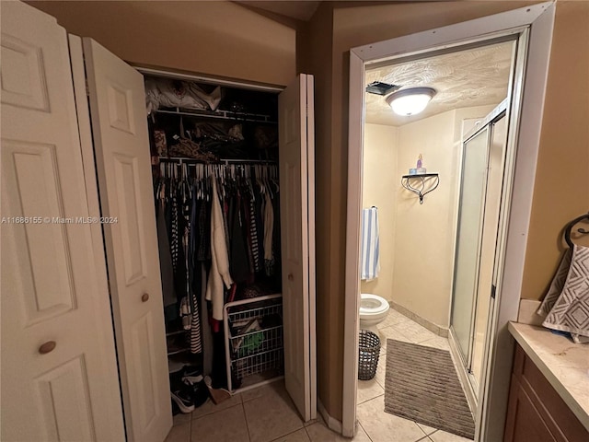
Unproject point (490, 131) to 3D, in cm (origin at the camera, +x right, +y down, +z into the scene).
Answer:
(132, -61, 160)

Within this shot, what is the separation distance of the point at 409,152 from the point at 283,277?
199cm

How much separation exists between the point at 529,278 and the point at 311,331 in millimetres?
1070

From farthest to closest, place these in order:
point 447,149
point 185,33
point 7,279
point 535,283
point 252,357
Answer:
1. point 447,149
2. point 252,357
3. point 185,33
4. point 535,283
5. point 7,279

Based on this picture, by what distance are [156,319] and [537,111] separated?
6.50 feet

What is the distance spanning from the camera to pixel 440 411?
158 cm

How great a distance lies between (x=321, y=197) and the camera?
136 cm

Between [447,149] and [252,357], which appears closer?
[252,357]

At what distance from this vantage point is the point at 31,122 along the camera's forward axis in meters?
0.77

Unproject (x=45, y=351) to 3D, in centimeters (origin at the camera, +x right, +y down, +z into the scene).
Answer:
(-86, 45, 82)

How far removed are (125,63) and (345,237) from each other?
1331 millimetres

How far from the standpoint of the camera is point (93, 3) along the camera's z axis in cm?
103

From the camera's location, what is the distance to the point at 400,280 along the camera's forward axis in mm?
2807

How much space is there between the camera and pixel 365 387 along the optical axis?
5.89 feet

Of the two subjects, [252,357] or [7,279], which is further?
[252,357]

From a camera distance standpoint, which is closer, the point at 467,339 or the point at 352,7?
the point at 352,7

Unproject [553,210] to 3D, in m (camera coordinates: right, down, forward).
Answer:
(1.02, -0.04, 0.93)

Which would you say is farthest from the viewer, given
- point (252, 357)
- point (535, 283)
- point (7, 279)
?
point (252, 357)

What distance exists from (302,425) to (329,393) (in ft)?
0.94

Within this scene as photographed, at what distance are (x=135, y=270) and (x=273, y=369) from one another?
141cm

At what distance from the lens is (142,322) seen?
1190 millimetres

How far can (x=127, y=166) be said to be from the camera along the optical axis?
1.10 meters

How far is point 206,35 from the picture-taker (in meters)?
1.20
